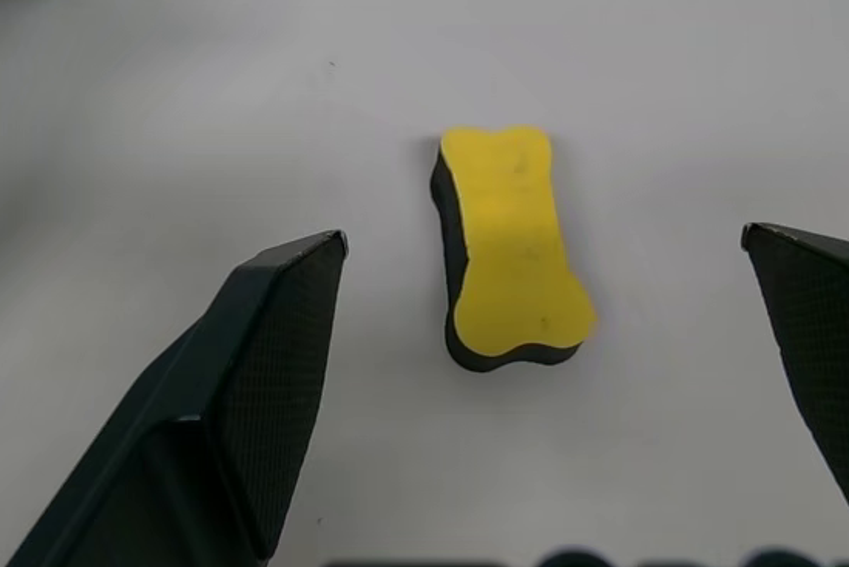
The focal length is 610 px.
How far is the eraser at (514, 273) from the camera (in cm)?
18.9
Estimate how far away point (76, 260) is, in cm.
17.0
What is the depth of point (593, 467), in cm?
16.3
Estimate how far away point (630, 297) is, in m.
0.191
